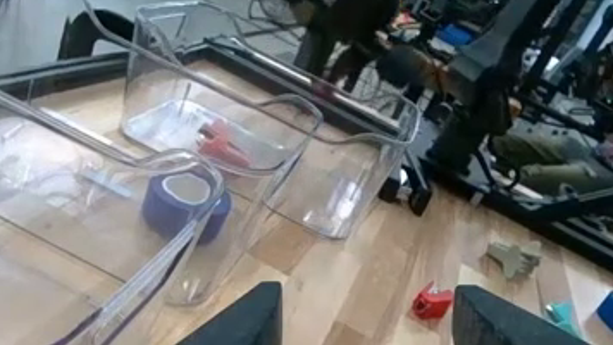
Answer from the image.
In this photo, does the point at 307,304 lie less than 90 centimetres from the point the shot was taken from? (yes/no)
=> yes
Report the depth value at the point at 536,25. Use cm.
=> 67.9 centimetres
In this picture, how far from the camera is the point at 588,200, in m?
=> 0.700 metres
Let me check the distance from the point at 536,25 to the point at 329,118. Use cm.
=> 28.4 centimetres
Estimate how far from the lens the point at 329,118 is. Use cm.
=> 78.2 centimetres
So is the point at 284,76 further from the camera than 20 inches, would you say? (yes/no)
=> yes
